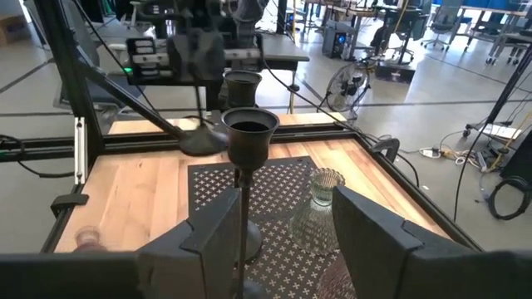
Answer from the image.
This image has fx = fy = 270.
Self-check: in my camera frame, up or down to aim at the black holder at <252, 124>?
Up.
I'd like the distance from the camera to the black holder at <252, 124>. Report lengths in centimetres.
16.2 cm.
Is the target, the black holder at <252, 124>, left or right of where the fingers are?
Left.
